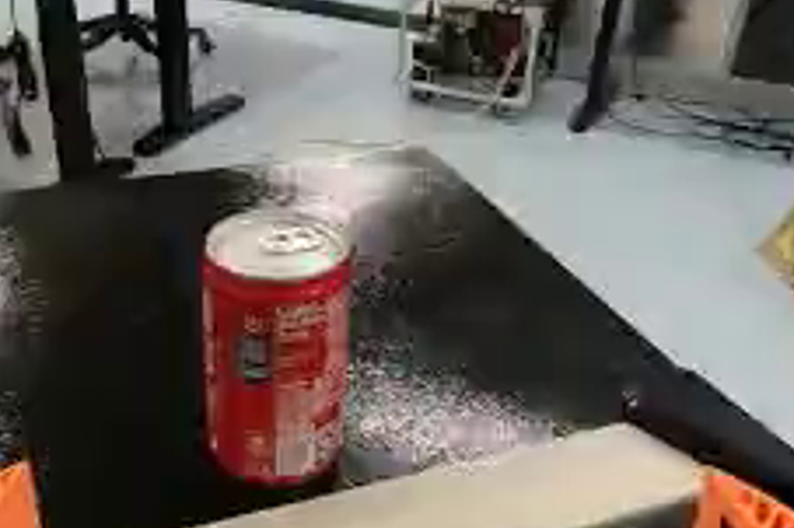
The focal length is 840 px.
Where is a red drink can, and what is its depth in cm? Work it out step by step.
Location: (278, 351)
Opposite edges: (204, 346), (348, 346)
Span in the image = 348 - 204 = 144 px
Physical span ≈ 5.5 cm
Distance from the camera = focal length · physical span / span in the image = 840 · 5.5 / 144 = 32.1 cm
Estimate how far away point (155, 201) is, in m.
0.577
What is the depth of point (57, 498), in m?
0.347
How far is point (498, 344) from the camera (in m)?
0.451
